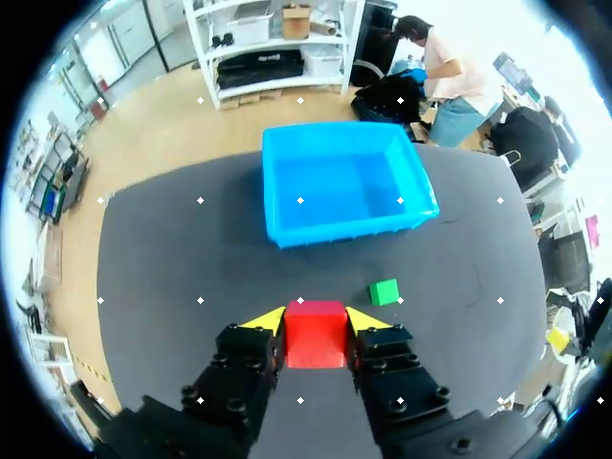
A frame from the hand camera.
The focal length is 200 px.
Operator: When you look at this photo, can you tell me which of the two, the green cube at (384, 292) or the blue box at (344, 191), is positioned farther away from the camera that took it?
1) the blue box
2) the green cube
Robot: 1) the blue box
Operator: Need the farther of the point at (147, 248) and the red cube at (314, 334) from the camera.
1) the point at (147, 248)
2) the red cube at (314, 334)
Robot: 1) the point at (147, 248)
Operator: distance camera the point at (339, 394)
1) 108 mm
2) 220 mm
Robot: 2) 220 mm
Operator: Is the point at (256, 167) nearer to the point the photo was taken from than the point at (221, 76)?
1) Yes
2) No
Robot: 1) Yes
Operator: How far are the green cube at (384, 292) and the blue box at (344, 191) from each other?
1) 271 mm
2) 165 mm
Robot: 2) 165 mm
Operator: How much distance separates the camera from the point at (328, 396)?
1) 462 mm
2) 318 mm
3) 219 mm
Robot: 3) 219 mm
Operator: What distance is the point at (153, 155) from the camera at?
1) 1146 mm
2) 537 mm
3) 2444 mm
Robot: 1) 1146 mm
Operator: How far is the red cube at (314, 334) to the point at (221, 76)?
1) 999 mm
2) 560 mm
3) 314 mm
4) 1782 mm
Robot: 4) 1782 mm
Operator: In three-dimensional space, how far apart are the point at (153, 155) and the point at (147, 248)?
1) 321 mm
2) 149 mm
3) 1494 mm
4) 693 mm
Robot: 3) 1494 mm
